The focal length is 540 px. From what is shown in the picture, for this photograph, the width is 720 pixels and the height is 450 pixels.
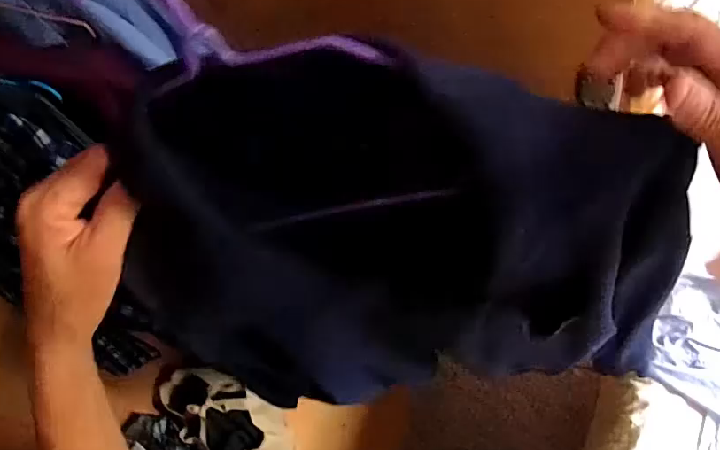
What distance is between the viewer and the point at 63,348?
9.70 inches

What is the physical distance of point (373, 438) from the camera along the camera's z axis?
1.260 m

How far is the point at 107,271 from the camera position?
25.4cm

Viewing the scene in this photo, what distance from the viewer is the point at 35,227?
230 mm

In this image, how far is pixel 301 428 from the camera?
1275 millimetres

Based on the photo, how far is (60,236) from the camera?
0.237m

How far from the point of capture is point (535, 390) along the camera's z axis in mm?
1265
